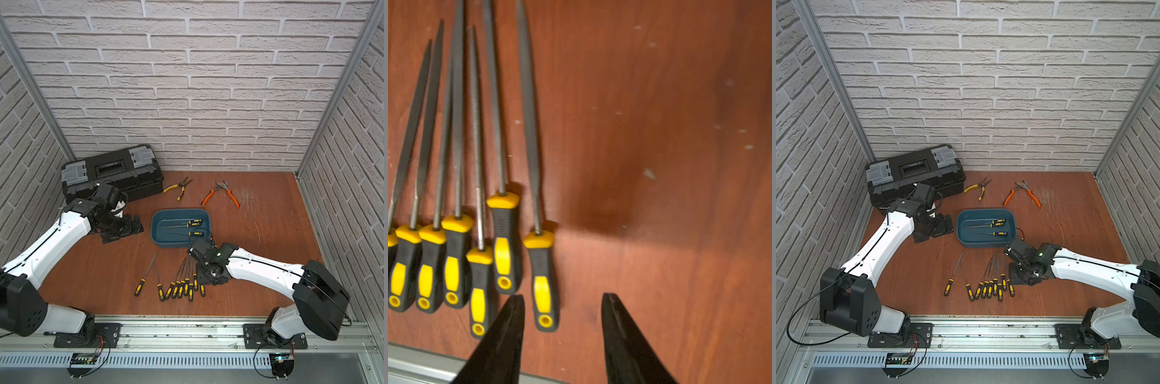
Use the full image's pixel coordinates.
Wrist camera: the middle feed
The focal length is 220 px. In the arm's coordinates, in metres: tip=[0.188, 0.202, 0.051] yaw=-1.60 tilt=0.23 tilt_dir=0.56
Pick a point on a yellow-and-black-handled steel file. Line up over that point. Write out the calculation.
Yellow-and-black-handled steel file: at (541, 278)
Going straight down, the gripper lands at: (577, 250)
Offset right in the picture ≈ -0.020 m
Offset up in the picture ≈ -0.013 m
Picture right, in the arm's axes = (cos(yaw), sin(yaw)) = (cos(-1.60), sin(-1.60)) = (-0.029, -1.000)
Picture up, in the arm's axes = (-sin(yaw), cos(yaw)) = (1.000, -0.029)
Move = offset right * picture right + offset up * picture up = -0.020 * (-0.029, -1.000) + (-0.013) * (1.000, -0.029) = (-0.012, 0.020) m
Goal = tip + move = (0.188, 0.202) + (-0.012, 0.020) = (0.176, 0.222) m
Distance to move = sqrt((-0.012)^2 + 0.020^2) = 0.023 m
Lined up before the move (within 0.02 m)? 0.023 >= 0.02, so no
